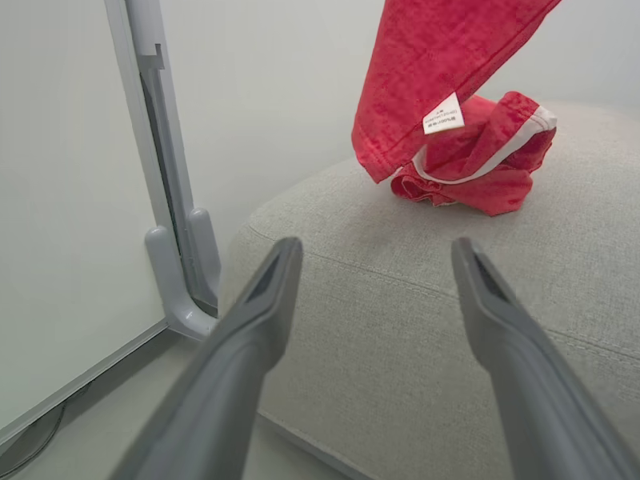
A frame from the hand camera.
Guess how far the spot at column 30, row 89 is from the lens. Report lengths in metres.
0.478m.

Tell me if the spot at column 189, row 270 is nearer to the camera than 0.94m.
Yes

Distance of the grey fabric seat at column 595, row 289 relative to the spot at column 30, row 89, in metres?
roughly 0.607m

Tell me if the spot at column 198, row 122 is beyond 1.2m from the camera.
No

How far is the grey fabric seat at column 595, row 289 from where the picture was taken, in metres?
Around 0.257m.

